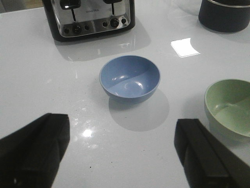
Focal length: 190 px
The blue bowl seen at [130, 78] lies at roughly 0.481 metres from the camera.
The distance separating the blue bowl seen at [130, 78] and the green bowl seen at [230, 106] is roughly 0.229 metres.
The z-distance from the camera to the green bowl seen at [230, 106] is 0.408 metres.
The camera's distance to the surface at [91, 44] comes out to 0.601 metres.
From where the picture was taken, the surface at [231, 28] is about 0.604 metres away.
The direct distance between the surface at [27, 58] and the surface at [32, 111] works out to 0.208 metres.
